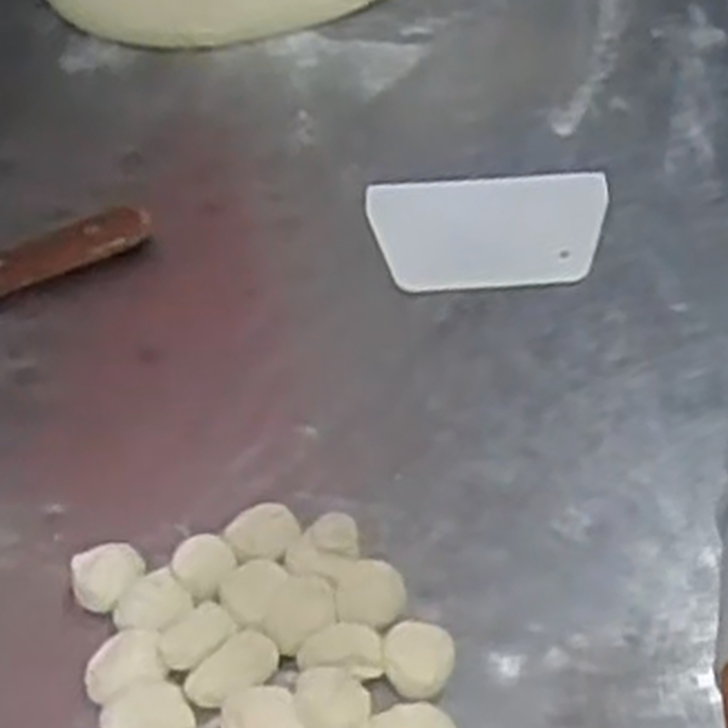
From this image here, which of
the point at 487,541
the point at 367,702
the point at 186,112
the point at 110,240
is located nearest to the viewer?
the point at 367,702

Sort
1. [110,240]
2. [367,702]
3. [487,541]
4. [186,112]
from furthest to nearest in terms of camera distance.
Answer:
[186,112], [110,240], [487,541], [367,702]

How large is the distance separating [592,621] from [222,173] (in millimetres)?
406

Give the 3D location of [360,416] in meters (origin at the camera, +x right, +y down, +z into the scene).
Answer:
(-0.001, 0.029, 0.695)

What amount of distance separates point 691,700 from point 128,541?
0.934 ft

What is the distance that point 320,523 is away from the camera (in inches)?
24.73

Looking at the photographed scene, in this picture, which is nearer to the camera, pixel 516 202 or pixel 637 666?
pixel 637 666

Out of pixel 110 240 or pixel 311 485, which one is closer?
pixel 311 485

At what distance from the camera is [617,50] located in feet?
3.08

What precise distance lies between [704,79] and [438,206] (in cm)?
22.5

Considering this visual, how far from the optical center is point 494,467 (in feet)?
2.18

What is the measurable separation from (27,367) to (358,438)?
0.20m

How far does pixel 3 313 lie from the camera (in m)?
0.78

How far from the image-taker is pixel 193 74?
3.077ft

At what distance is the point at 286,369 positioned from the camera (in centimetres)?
72.2

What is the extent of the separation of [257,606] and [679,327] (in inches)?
11.54

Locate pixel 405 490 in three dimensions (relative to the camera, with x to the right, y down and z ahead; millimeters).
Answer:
(21, 65, 659)

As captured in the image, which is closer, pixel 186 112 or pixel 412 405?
pixel 412 405

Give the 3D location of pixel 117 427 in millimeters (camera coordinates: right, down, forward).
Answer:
(-130, 34, 699)

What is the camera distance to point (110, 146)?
885 millimetres

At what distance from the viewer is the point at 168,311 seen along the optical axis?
762mm

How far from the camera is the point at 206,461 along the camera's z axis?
0.68 metres

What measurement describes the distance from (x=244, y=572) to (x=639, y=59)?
0.53 m
